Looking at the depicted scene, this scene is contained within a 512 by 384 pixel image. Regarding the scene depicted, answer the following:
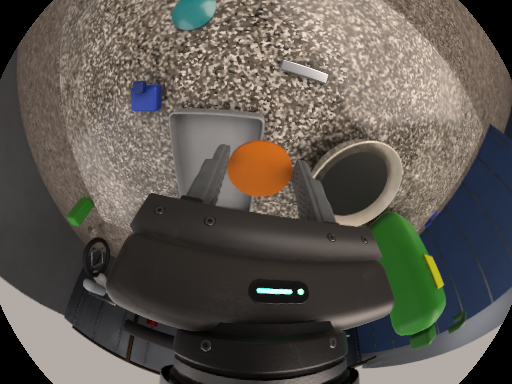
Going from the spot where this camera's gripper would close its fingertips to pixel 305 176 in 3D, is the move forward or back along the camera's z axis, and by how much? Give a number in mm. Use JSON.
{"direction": "back", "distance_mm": 24}

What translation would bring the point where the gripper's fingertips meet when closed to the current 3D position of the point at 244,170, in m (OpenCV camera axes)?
(-0.016, 0.008, 0.003)

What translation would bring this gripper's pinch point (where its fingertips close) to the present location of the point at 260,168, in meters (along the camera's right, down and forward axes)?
(-0.002, 0.006, 0.001)

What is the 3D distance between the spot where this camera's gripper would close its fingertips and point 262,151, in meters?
0.01

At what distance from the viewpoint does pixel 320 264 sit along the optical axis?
54 millimetres

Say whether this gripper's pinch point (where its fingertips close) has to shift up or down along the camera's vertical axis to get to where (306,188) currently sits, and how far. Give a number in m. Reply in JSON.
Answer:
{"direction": "down", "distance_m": 0.025}

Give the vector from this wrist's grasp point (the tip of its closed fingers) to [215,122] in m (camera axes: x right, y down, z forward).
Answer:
(-0.067, -0.078, 0.087)

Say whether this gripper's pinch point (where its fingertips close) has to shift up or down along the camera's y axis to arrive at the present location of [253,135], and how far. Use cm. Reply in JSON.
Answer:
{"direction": "up", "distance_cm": 6.0}

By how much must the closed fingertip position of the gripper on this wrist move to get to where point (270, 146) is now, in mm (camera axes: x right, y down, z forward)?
(6, -10, -13)

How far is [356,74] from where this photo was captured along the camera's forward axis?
0.578ft

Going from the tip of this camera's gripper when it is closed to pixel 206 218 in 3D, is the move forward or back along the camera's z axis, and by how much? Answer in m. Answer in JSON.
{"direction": "back", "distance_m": 0.090}

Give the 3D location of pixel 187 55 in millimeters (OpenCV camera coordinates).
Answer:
(-97, -194, 170)

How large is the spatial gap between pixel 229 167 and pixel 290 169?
0.06 metres

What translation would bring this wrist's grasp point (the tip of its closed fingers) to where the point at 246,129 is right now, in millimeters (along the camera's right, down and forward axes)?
(-20, -68, 94)

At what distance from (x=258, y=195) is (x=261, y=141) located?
0.06 m

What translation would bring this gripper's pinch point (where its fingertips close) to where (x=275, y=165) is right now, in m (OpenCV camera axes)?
(0.012, 0.004, -0.002)

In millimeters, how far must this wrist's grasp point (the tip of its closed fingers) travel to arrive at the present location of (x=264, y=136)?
120

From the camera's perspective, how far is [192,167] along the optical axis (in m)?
0.29

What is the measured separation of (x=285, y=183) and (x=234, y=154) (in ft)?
0.18

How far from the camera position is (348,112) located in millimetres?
217
